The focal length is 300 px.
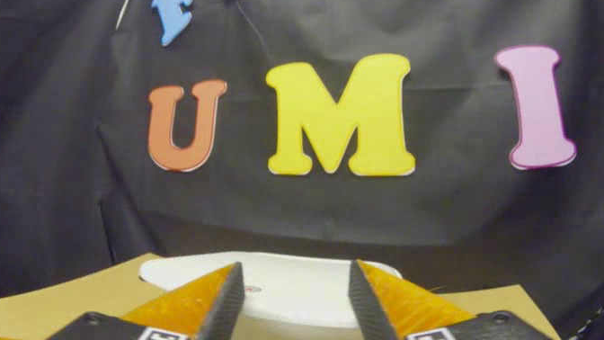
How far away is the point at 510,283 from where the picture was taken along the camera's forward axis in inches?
20.33

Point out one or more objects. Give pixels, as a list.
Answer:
- lid (278,280)

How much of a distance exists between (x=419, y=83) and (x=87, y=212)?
1225mm

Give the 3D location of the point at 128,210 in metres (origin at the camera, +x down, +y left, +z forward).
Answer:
(0.187, 0.637, 0.912)

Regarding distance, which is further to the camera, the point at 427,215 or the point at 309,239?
the point at 309,239

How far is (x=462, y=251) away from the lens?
1.794ft

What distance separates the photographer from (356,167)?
62.4 cm

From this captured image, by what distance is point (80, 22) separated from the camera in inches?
30.57

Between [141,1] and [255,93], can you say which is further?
[141,1]

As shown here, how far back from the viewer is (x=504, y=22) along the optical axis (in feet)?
1.461

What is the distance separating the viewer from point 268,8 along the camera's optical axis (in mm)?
685

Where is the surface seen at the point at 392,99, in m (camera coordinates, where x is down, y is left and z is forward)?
(-0.169, -0.196, 0.579)

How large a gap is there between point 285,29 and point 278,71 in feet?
0.454

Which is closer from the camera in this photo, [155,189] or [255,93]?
[255,93]

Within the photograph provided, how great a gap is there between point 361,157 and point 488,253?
394mm

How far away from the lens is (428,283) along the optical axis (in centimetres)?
59.2

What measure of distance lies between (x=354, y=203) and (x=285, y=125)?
0.266 m

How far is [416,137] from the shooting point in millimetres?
566
